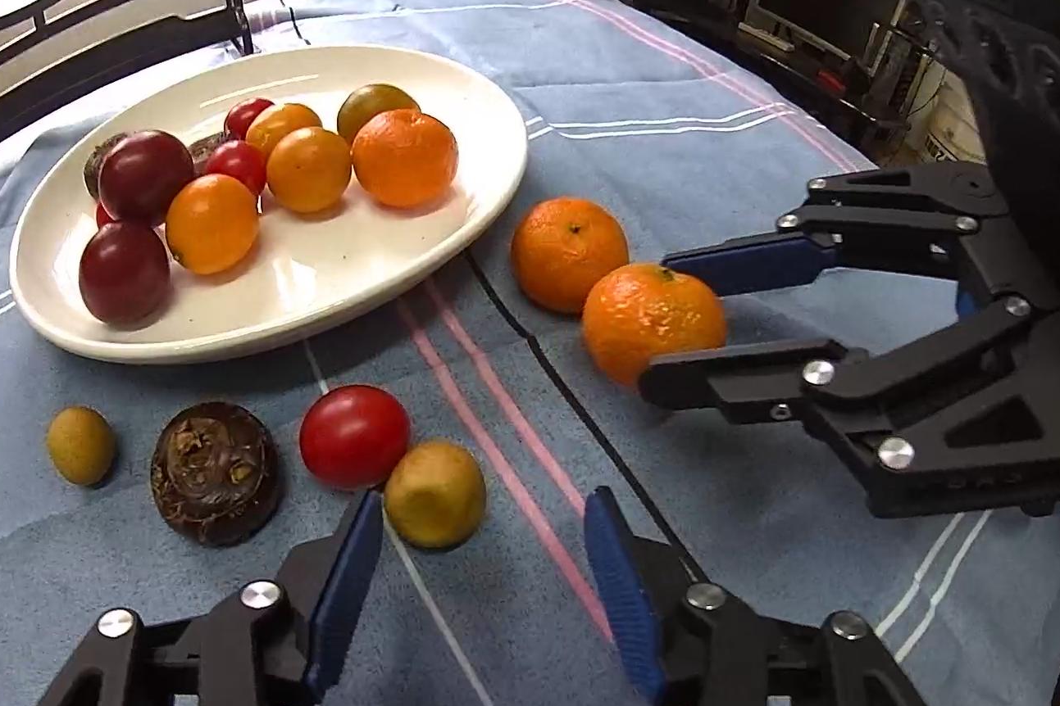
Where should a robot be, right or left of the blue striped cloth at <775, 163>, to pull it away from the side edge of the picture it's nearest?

left

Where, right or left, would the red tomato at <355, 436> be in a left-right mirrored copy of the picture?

right

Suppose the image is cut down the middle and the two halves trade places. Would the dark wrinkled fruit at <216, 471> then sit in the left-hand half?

no

